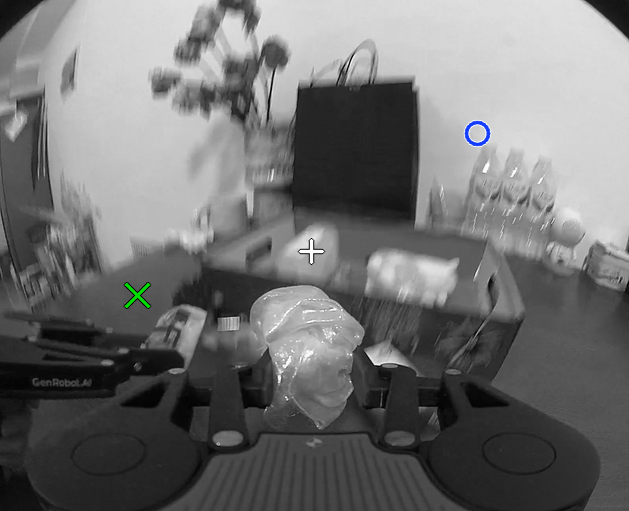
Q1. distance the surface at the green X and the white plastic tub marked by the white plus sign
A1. approx. 27.6 cm

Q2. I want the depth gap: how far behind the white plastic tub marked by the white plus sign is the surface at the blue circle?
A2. approx. 14.7 cm

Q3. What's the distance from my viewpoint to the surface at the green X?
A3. approx. 38.6 cm

